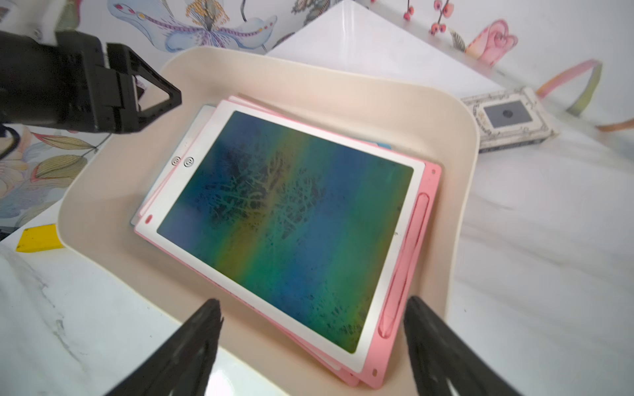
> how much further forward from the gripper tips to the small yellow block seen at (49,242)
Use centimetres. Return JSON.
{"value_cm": 17}
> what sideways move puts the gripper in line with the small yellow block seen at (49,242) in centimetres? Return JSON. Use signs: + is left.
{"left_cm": 35}
